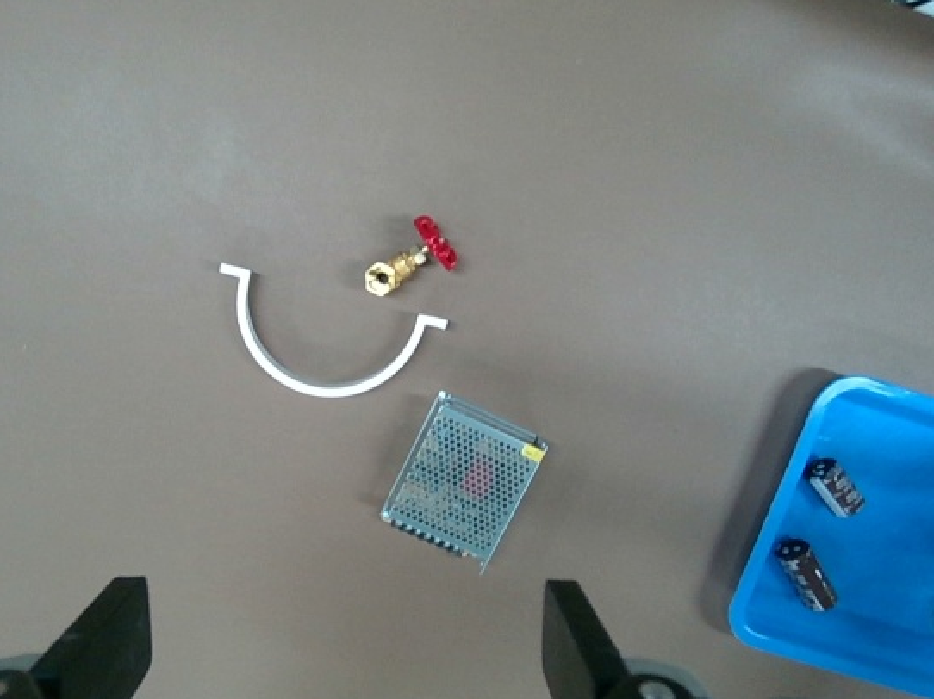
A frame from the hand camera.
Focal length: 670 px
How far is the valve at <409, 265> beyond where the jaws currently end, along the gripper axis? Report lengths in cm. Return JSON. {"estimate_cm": 40.3}
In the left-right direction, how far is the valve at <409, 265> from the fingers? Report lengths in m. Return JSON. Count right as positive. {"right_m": 0.027}
